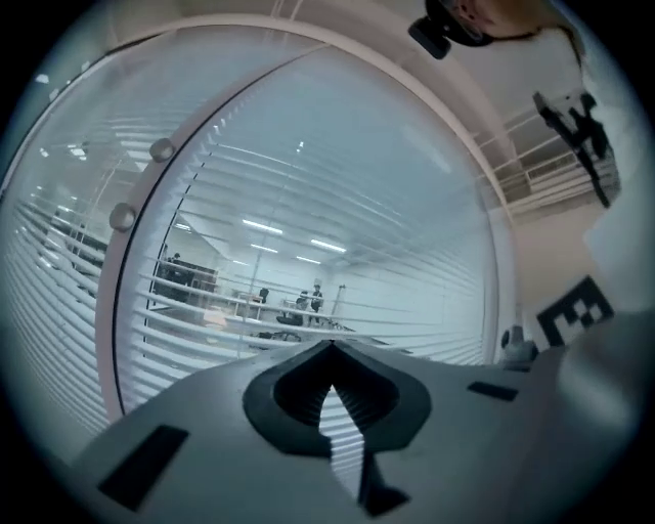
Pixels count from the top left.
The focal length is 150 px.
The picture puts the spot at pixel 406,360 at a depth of 6.6 centimeters.
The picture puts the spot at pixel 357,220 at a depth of 24.0 centimeters.
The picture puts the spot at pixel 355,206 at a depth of 23.9 centimeters.
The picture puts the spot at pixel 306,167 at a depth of 21.2 centimeters.
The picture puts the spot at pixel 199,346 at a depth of 12.7 centimeters.
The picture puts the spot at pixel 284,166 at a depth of 20.0 centimeters.
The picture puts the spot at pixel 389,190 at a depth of 27.0 centimeters.
